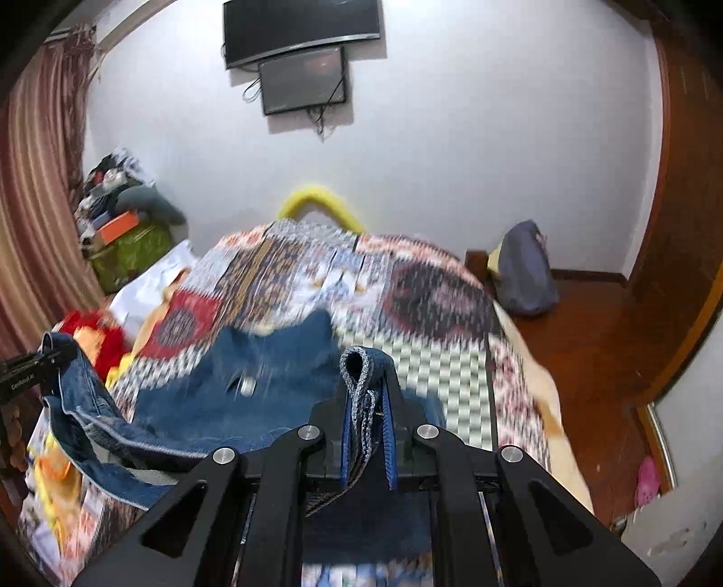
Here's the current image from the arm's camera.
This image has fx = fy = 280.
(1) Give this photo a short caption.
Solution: Gripper handling denim in a bedroom
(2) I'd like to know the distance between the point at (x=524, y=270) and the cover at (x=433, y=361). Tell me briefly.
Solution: roughly 109.7 cm
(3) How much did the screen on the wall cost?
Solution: Can't tell from the photo.
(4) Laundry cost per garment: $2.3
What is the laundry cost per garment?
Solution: The laundry cost is $2.3 per garment.
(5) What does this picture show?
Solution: A robot gripper holds up part of a blue denim garment over a bed with a patchwork-patterned cover, in a room with pale walls, a striped curtain and a reddish-brown floor.
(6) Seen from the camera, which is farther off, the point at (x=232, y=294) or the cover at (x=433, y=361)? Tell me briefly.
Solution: Farther: the point at (x=232, y=294)
